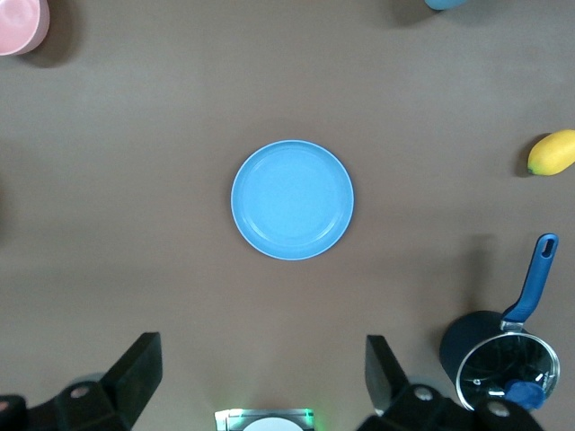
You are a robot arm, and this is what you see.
**Move the jaws to point at the blue plate @ (x=292, y=190): how far each way?**
Shift it 1.9 centimetres to the right and 5.4 centimetres up.

**How far ahead of your fingertips is the blue plate @ (x=292, y=190), counting only the way the gripper faces?**
42.3 centimetres in the pointing direction.

